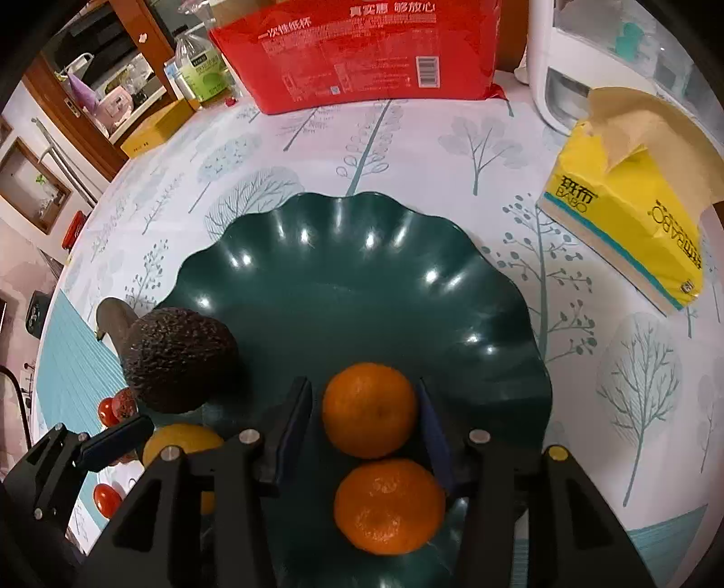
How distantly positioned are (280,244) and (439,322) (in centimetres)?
10.6

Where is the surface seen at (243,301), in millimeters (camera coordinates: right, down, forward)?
(-77, -6, 165)

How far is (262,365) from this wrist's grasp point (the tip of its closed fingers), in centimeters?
6.1

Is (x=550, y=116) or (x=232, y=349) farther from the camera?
(x=550, y=116)

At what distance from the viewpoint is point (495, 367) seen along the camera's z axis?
0.113 m

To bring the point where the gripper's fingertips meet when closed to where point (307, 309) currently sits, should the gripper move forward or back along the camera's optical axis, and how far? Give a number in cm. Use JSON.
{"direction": "forward", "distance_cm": 2.5}

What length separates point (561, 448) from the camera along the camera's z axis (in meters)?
0.064

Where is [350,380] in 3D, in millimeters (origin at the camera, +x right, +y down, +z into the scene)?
(-5, 27, 104)

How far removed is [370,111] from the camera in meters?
0.232

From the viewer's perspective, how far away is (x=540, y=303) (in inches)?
5.34

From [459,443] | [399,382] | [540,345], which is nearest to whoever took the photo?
[459,443]

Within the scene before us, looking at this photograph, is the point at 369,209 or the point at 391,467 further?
the point at 369,209

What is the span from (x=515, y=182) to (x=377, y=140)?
0.397ft

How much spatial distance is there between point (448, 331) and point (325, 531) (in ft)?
0.402

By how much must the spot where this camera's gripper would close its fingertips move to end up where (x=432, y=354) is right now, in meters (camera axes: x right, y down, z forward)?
(0.033, -0.015, 0.002)

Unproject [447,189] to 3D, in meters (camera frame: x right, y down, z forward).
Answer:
(0.059, -0.085, 0.175)

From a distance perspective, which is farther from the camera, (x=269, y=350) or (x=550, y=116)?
(x=550, y=116)

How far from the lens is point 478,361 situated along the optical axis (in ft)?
0.391

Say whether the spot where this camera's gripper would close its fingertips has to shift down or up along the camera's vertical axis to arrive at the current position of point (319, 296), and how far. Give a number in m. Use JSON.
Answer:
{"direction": "up", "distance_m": 0.045}

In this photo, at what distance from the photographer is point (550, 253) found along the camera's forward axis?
14.4cm

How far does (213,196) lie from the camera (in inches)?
8.91

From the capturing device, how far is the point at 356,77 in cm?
20.7

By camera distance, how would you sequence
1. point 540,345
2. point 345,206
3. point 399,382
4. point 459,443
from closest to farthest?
point 459,443 < point 399,382 < point 540,345 < point 345,206

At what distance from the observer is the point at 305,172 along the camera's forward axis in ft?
0.684

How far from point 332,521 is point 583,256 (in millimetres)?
218

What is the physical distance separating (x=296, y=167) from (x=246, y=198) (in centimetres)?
5.1

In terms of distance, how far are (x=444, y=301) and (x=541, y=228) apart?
9.6 centimetres
